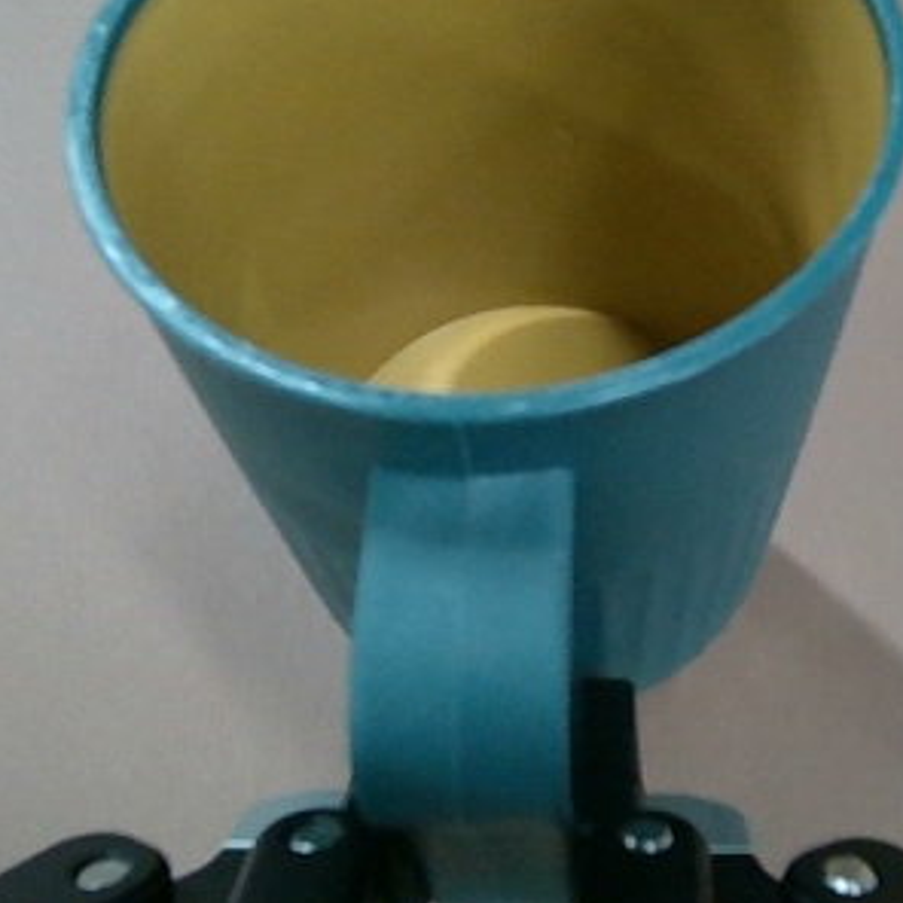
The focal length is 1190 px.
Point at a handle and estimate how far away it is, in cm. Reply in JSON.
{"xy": [462, 633], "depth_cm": 9.9}
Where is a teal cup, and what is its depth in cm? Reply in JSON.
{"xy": [489, 129], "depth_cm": 16.8}
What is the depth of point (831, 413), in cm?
23.9
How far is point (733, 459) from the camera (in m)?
0.12
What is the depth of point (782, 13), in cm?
13.5
